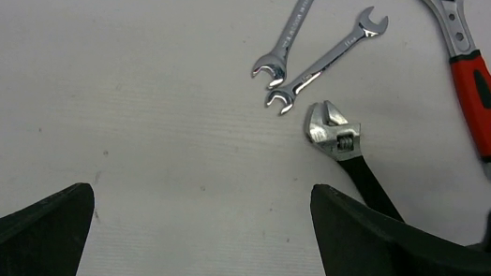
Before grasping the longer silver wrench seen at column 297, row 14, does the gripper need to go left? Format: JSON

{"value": false}

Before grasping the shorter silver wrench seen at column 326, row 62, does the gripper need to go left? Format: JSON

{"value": false}

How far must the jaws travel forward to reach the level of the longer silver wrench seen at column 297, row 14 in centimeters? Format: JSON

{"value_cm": 24.0}

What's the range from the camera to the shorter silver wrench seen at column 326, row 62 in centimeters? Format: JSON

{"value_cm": 34.7}

